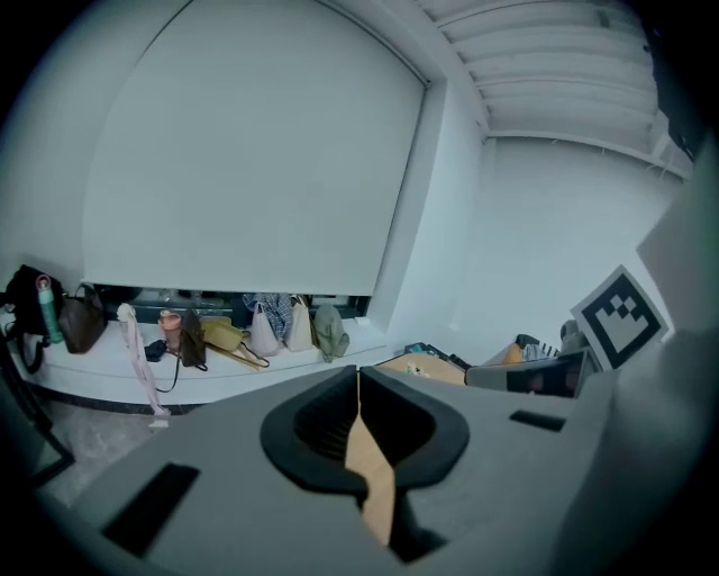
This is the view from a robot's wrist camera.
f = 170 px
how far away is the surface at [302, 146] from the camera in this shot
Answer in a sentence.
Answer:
In camera coordinates, the surface at [302, 146] has a depth of 67.5 centimetres.
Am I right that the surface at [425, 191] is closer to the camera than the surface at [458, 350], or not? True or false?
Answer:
true
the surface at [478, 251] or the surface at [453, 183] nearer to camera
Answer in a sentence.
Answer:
In the depth comparison of the surface at [478, 251] and the surface at [453, 183], the closer one is the surface at [453, 183].
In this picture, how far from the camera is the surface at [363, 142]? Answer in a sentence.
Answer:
The distance between the camera and the surface at [363, 142] comes out to 85.2 centimetres.
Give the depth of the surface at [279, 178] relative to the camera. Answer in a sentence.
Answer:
The photo places the surface at [279, 178] at a depth of 67.1 centimetres.
